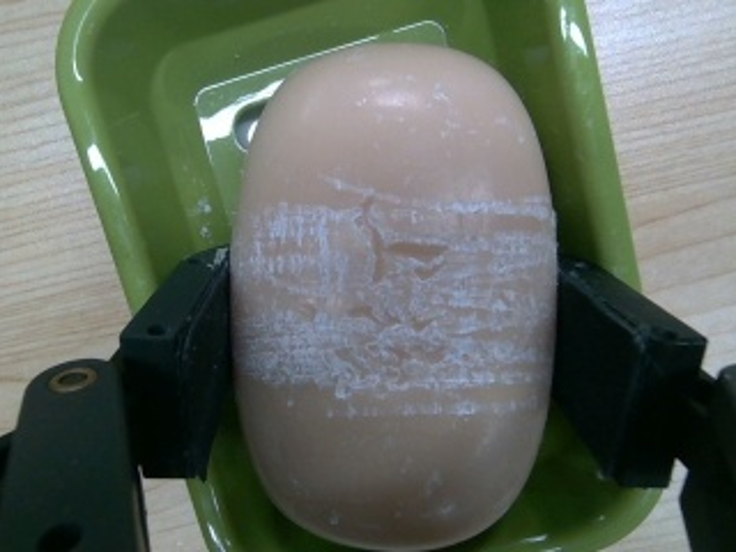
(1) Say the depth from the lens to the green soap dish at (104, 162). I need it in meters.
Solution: 0.09 m.
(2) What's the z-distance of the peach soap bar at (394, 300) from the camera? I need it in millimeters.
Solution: 68 mm.
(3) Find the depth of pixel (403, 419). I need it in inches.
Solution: 3 in.
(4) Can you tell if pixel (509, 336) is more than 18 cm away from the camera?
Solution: No.
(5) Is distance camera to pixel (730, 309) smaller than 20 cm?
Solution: Yes.
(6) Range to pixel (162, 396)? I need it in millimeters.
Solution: 64 mm.
